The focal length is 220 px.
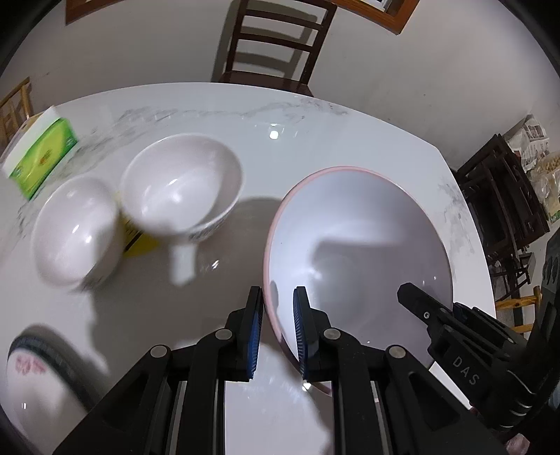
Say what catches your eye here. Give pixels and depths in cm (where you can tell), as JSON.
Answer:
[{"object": "green tissue box", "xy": [42, 158]}, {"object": "marble table", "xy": [315, 140], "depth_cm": 32.4}, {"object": "wooden chair", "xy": [270, 46]}]

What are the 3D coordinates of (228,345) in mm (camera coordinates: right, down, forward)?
(-19, 40, 72)

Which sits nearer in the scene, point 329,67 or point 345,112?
point 345,112

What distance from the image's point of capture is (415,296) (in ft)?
0.444

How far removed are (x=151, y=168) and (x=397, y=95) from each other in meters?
1.297

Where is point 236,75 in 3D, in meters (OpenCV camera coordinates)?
(-0.163, -0.628, 0.649)

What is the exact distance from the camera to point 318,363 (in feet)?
0.218

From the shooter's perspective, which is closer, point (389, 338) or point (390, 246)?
point (389, 338)

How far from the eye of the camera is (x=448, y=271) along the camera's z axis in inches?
5.18

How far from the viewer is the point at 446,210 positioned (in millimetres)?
360

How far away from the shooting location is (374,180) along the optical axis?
0.147m

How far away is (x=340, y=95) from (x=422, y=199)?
0.879 metres

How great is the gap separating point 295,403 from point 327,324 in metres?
0.146

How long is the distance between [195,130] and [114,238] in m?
0.212

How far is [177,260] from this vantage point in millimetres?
196

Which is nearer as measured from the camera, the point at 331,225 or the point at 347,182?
the point at 347,182

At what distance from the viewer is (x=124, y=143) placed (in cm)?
23.6

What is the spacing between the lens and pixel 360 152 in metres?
0.345
